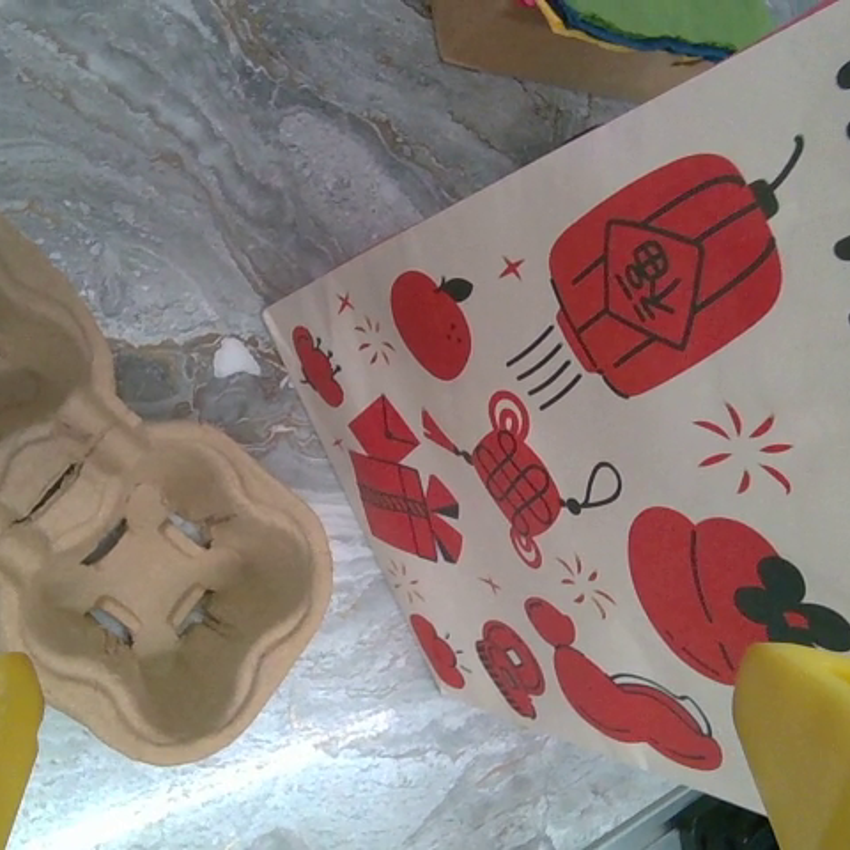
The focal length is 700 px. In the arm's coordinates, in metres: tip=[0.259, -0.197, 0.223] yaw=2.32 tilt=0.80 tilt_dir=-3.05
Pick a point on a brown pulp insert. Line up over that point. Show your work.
Brown pulp insert: at (149, 565)
Where the gripper would land: (97, 590)
Gap right in the image: about 0.019 m
Gap up in the image: about 0.008 m
Image right, in the arm's axes = (cos(yaw), sin(yaw)) = (cos(2.32), sin(2.32)) = (-0.681, 0.732)
Image up, in the arm's axes = (-sin(yaw), cos(yaw)) = (-0.732, -0.681)
Move = gap right * image right + gap up * image up = 0.019 * (-0.681, 0.732) + 0.008 * (-0.732, -0.681) = (-0.019, 0.008) m
New position = tip + move = (0.259, -0.197) + (-0.019, 0.008) = (0.240, -0.189) m
Distance to move = sqrt((-0.019)^2 + 0.008^2) = 0.021 m
Lined up to begin with (within 0.02 m)? 0.021 >= 0.02, so no
